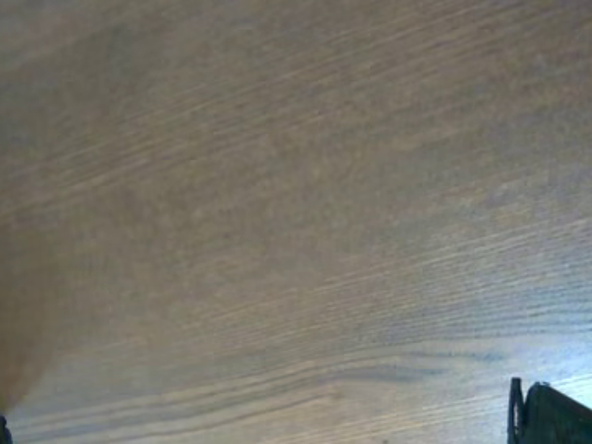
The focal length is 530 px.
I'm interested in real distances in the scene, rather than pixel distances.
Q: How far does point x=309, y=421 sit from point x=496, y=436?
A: Straight line: 11.2 centimeters.
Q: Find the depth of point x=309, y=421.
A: The depth is 33.8 centimeters.
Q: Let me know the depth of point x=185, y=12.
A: Depth: 33.8 centimeters.
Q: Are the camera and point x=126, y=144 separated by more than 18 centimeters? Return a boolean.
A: true
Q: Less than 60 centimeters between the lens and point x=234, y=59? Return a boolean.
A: true
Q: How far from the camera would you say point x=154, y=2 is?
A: Depth: 34.1 centimeters.
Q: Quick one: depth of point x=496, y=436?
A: Looks like 32.2 centimeters.
